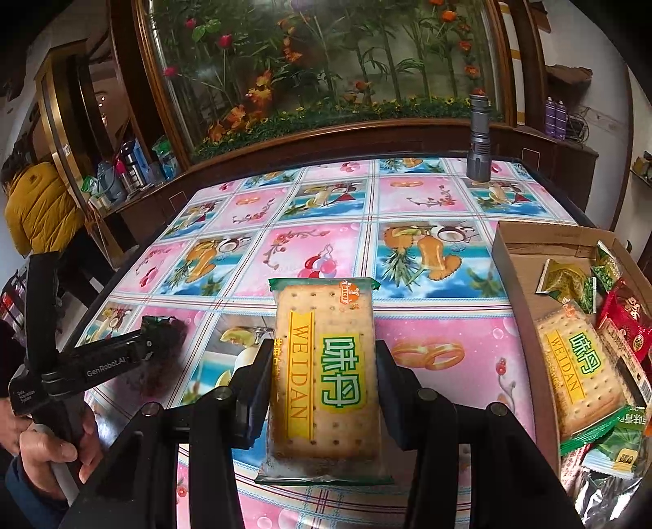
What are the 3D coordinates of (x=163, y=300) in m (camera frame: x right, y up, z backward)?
(-0.209, -0.026, -0.282)

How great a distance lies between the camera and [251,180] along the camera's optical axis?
520 mm

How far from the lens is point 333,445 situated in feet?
0.270

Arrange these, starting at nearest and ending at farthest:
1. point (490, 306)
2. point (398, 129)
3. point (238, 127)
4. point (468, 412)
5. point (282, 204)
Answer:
1. point (468, 412)
2. point (490, 306)
3. point (282, 204)
4. point (398, 129)
5. point (238, 127)

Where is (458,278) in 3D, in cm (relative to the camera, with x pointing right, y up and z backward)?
(12.6, 0.2, -20.7)

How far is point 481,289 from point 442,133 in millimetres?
1109

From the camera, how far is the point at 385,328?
188mm

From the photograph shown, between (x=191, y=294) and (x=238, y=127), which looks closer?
(x=191, y=294)

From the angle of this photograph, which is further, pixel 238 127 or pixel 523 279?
pixel 238 127

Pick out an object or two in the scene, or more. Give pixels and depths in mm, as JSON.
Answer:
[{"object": "cracker pack", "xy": [324, 379], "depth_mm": 99}, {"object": "bench", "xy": [428, 309], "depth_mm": 191}]

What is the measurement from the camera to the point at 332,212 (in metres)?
0.342

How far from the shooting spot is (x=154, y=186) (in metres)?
1.196

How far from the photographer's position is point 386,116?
0.974m

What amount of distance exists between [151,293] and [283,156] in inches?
40.73

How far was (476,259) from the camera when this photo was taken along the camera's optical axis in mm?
220

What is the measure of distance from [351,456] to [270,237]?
0.953ft

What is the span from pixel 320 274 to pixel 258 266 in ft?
0.268

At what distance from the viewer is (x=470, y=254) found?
0.226m
